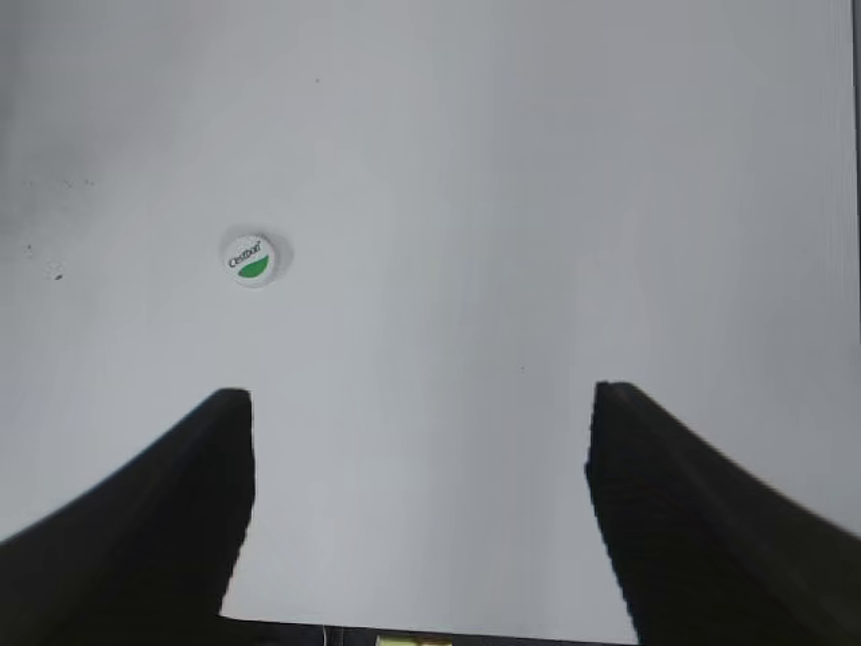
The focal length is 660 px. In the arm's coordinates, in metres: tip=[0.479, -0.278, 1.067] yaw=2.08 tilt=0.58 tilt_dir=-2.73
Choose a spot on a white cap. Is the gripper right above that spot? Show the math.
White cap: pixel (249, 256)
Going straight down, the gripper lands at: (390, 410)
Error right in the picture ≈ -0.083 m
Error up in the picture ≈ 0.091 m
Picture right, in the arm's axes = (cos(yaw), sin(yaw)) = (cos(2.08), sin(2.08)) = (-0.487, 0.873)
Picture up, in the arm's axes = (-sin(yaw), cos(yaw)) = (-0.873, -0.487)
Move = error right · picture right + error up · picture up = -0.083 · (-0.487, 0.873) + 0.091 · (-0.873, -0.487) = (-0.039, -0.117) m
New position = tip + move = (0.479, -0.278) + (-0.039, -0.117) = (0.440, -0.395) m
Distance to move = √((-0.039)² + (-0.117)²) = 0.123 m
Lined up (within 0.02 m)? 0.123 ≥ 0.02, so no
